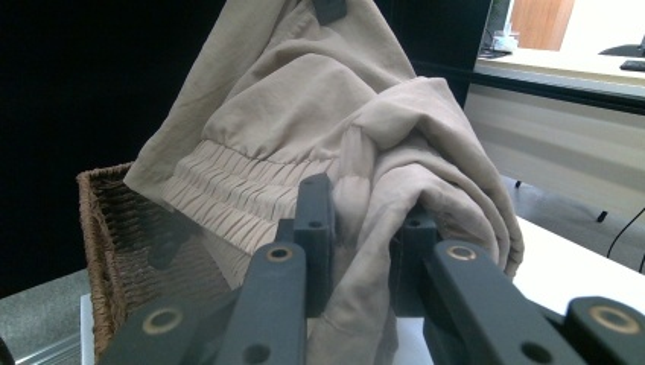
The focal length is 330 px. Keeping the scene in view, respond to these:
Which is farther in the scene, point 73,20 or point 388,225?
point 73,20

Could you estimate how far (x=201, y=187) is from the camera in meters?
0.211

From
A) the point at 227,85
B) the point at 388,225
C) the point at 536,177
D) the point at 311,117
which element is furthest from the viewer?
the point at 536,177

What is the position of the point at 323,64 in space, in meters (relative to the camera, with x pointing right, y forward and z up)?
(0.001, 0.214, 0.076)

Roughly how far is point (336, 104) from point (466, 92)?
118.6 cm

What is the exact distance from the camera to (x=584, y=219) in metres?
1.621

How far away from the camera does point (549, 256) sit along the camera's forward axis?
0.446 m

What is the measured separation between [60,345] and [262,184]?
1.327m

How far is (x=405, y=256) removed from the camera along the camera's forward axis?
80 millimetres

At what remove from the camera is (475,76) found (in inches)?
45.72

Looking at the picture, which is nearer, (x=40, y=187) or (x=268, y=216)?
(x=268, y=216)

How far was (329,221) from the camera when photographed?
0.084 m

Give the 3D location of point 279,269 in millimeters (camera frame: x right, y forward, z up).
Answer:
(-9, 66, -18)

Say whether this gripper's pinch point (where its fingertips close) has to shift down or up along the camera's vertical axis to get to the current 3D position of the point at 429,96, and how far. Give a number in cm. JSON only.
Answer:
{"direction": "up", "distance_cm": 3.8}

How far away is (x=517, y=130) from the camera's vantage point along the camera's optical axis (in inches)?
55.97

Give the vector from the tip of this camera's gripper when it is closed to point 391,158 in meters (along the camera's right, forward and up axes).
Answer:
(0.012, -0.015, 0.013)

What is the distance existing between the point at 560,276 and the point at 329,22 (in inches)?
15.87

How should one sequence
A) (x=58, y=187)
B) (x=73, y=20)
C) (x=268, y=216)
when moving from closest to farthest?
(x=268, y=216)
(x=73, y=20)
(x=58, y=187)

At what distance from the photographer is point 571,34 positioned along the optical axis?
130.18 inches

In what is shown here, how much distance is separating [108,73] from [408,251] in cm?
107.1

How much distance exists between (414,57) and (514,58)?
1.684 feet

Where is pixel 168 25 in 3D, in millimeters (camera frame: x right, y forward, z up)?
(-440, 939, 449)

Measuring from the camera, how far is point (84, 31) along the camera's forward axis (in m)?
0.837

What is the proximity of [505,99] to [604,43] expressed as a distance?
8.910ft

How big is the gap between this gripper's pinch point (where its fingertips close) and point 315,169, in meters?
0.065

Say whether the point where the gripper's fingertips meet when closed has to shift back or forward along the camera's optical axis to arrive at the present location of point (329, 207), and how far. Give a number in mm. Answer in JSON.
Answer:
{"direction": "back", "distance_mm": 23}

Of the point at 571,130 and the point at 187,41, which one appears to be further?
the point at 571,130
